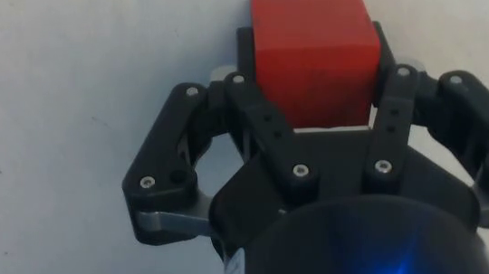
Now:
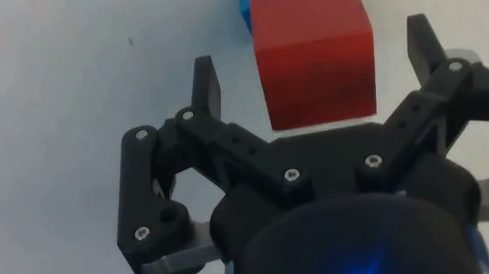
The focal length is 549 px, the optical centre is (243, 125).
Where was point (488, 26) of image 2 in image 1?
out of view
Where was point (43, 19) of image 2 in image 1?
out of view
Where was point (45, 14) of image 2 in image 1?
out of view
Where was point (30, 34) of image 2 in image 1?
out of view
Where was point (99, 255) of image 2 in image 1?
out of view
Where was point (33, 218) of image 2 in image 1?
out of view
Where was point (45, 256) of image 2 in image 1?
out of view
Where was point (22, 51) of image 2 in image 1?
out of view
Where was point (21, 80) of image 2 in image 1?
out of view
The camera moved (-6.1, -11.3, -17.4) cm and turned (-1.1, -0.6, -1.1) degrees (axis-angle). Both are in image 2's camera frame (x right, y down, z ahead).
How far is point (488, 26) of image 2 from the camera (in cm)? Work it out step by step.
Same point in image 1: out of view, so can't triangulate
Depth by eye ≈ 33.8 cm
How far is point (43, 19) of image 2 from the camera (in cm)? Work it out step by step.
Same point in image 1: out of view, so can't triangulate
Depth by eye ≈ 32.6 cm
